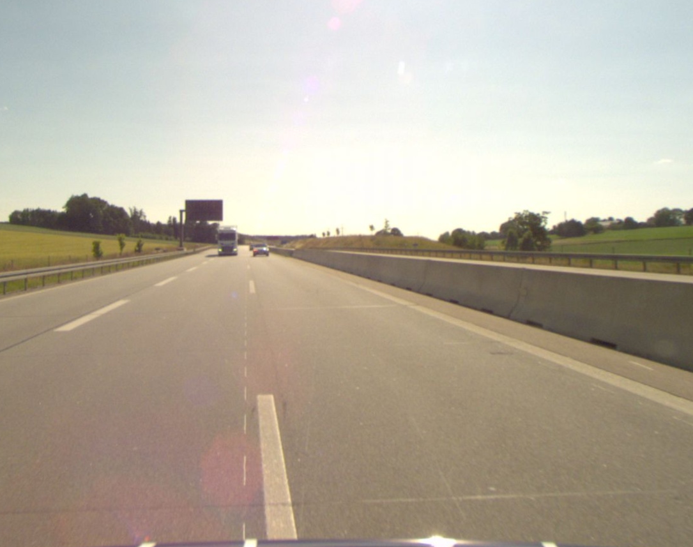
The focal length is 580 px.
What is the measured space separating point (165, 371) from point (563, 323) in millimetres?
6523

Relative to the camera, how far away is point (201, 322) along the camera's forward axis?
39.0 feet

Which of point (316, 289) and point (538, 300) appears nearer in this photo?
point (538, 300)

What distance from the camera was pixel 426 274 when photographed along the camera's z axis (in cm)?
1777

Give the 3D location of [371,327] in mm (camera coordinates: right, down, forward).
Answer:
(357, 994, 11067)

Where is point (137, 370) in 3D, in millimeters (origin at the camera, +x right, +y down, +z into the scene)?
(-2829, 1298, 7474)

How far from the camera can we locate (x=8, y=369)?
7458 millimetres

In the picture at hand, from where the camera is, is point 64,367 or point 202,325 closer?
point 64,367

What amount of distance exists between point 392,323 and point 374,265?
13.3 metres

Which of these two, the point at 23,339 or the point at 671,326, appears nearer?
the point at 671,326

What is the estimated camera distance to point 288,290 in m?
19.2

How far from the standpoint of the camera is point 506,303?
1240 cm

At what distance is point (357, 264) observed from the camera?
28586 mm

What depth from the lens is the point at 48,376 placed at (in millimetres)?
7041

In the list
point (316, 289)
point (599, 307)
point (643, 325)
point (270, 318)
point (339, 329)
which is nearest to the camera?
point (643, 325)

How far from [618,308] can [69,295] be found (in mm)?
16267

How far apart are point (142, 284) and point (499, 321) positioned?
15534 mm

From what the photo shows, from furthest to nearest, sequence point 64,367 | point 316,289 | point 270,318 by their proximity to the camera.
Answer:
1. point 316,289
2. point 270,318
3. point 64,367

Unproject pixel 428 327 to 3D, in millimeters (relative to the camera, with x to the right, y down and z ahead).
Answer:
(1370, 978, 11098)

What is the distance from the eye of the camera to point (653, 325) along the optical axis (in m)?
8.27

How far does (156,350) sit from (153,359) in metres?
0.62

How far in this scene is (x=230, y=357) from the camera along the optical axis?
8.38 m

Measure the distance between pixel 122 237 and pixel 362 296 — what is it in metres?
45.3
